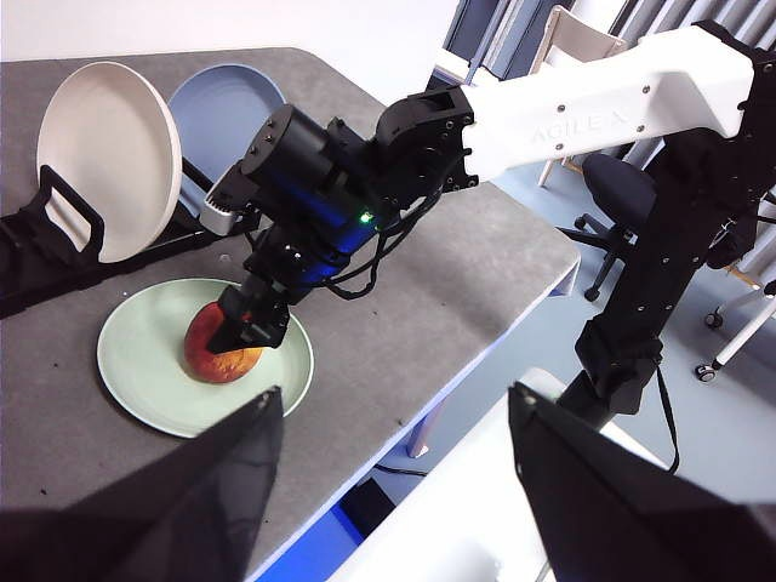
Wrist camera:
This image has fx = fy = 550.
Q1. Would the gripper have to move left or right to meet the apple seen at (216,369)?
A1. Left

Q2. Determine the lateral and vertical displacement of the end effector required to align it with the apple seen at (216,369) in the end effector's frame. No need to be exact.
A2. 17 centimetres to the left, then 18 centimetres down

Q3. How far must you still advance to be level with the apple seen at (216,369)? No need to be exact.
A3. Around 34 centimetres

